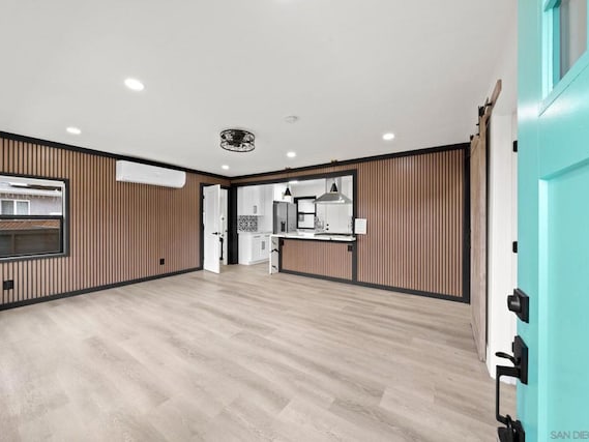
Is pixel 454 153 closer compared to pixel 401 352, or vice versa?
pixel 401 352

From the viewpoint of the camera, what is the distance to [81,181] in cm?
407

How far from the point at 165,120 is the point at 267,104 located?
1354 millimetres

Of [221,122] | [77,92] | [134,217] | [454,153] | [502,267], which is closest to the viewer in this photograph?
[502,267]

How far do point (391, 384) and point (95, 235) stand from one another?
493 centimetres

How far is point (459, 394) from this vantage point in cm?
180

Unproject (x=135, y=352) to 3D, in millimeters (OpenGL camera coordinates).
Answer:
(-1527, -1262, -2354)

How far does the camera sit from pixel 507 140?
6.37 ft

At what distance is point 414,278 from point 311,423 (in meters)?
3.24

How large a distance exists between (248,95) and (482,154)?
2.22 meters

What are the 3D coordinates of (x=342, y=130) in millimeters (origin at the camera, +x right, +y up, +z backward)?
(649, 1218, -3285)

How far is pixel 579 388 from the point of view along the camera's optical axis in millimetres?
389

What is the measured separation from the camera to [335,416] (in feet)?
5.29

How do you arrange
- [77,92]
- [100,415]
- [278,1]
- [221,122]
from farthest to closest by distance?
[221,122] → [77,92] → [100,415] → [278,1]

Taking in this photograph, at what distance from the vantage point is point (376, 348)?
2428mm

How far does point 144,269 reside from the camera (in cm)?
493

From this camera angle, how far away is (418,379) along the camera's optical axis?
6.45ft

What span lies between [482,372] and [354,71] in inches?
109

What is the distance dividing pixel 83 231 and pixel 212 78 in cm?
374

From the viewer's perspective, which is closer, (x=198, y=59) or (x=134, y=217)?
(x=198, y=59)

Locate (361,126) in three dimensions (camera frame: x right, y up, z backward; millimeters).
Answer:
(873, 1216, -3132)

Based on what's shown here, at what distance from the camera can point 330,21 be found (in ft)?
4.96

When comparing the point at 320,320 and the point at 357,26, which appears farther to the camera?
the point at 320,320
